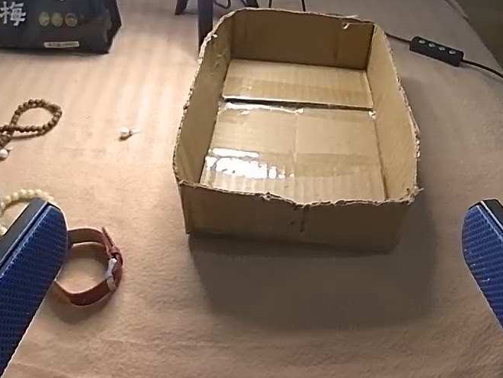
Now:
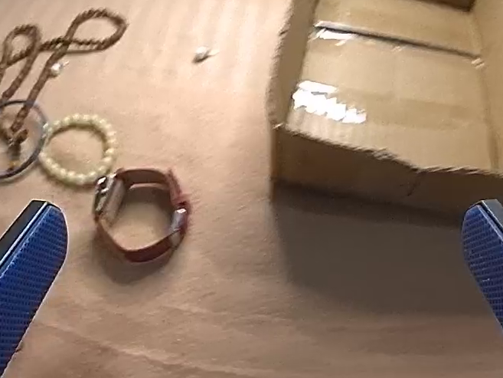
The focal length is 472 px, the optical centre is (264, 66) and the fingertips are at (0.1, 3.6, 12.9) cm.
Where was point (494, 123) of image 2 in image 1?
[384, 165]
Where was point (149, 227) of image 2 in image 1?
[89, 276]
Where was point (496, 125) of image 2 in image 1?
[386, 166]
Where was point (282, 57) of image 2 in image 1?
[186, 127]
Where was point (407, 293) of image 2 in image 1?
[314, 313]
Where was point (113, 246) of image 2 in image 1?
[61, 293]
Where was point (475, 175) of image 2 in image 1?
[353, 206]
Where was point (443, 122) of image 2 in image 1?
[339, 169]
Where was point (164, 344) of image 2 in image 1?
[109, 371]
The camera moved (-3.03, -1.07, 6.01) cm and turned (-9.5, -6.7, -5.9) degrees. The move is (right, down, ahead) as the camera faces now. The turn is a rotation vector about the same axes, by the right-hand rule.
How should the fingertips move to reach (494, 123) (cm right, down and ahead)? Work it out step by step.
Match in image 1: (384, 165)
Lens distortion: too large to triangulate
Depth: about 32.6 cm
Right of the camera: about 17.4 cm
Down from the camera: about 4.3 cm
Offset = (right, down, depth) - fingertips = (17.4, 4.3, 32.6) - (0.1, 3.6, 12.9) = (17.3, 0.7, 19.7) cm
Would the fingertips close on that exact spot? no
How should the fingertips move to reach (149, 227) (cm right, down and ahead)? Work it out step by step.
Match in image 1: (89, 276)
Lens distortion: too large to triangulate
Depth: about 27.1 cm
Right of the camera: about -7.0 cm
Down from the camera: about 9.8 cm
Offset = (right, down, depth) - fingertips = (-7.0, 9.8, 27.1) - (0.1, 3.6, 12.9) = (-7.1, 6.2, 14.2) cm
Would the fingertips close on that exact spot? no
